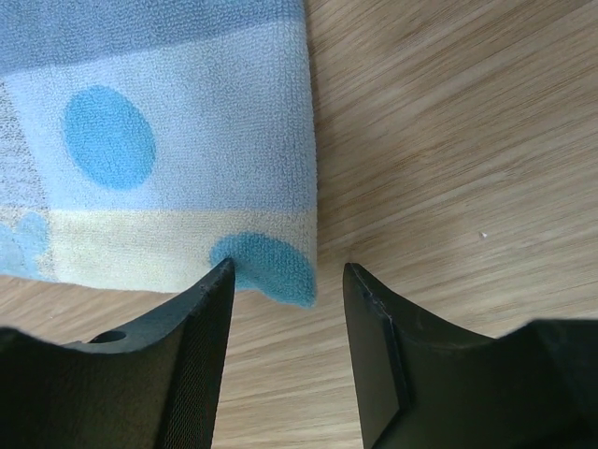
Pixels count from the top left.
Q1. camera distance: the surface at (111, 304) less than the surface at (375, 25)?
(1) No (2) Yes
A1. 1

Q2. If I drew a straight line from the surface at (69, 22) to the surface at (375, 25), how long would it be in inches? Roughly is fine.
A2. 5 inches

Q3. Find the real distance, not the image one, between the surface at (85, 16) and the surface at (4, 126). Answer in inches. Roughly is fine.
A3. 3 inches

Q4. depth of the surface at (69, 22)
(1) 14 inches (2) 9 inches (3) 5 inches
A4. 3

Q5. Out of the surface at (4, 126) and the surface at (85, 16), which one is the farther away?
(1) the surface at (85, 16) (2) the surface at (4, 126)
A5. 2

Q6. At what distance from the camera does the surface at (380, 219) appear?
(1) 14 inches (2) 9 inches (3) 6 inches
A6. 3

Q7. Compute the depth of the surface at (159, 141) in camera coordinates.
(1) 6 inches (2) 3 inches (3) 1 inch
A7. 1

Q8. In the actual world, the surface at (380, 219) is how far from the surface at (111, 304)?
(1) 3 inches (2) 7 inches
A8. 2

